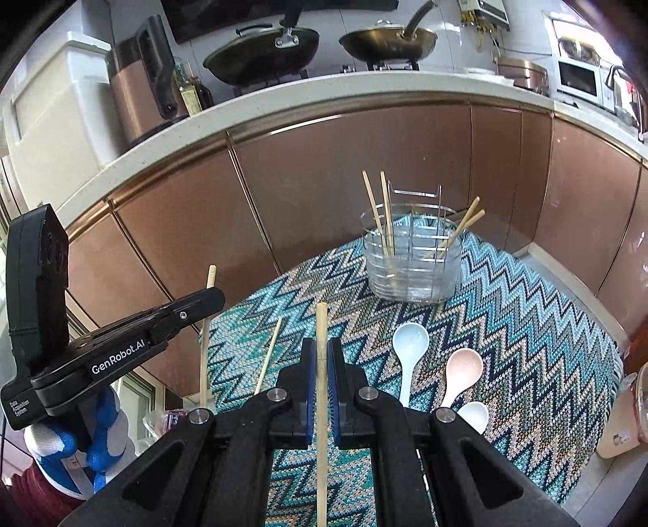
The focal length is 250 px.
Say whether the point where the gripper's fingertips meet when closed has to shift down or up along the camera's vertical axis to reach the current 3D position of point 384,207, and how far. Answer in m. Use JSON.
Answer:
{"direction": "up", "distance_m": 0.147}

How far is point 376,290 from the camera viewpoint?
39.3cm

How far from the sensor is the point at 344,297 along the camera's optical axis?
1.375 ft

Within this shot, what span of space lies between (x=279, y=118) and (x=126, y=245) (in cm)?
38.1

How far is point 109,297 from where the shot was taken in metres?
0.43

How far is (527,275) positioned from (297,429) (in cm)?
49.0

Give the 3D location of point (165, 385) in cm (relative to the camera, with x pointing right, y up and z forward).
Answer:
(-52.9, -35.1, 68.0)

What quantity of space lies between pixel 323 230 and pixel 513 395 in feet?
1.52

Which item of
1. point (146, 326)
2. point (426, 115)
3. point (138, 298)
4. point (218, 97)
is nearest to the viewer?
point (146, 326)

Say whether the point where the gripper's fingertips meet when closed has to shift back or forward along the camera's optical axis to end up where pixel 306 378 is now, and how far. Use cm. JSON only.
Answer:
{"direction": "back", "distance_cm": 4.1}

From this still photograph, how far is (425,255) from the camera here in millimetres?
304

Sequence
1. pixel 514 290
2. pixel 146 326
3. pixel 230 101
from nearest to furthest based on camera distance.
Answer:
pixel 146 326 < pixel 230 101 < pixel 514 290

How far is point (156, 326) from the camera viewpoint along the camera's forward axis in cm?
11.1

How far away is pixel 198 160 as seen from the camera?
352 millimetres

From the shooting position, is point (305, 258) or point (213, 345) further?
point (305, 258)

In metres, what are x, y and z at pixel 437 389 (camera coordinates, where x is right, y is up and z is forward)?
(0.148, -0.135, 0.270)

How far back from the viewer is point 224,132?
0.34 m

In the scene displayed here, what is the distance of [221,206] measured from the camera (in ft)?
1.38

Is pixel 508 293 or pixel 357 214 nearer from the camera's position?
pixel 508 293

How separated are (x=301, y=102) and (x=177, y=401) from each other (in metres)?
1.07

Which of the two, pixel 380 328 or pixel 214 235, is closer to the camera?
pixel 380 328

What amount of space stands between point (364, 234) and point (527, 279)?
14.63 inches

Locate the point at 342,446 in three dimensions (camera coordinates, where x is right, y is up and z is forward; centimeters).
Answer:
(0.7, -5.2, 6.6)

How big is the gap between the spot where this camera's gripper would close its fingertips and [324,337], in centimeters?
1.2

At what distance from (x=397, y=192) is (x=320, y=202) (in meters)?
0.18

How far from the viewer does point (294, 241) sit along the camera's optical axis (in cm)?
51.8

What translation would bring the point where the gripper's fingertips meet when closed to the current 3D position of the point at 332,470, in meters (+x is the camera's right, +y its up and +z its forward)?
(0.013, -0.177, 0.097)
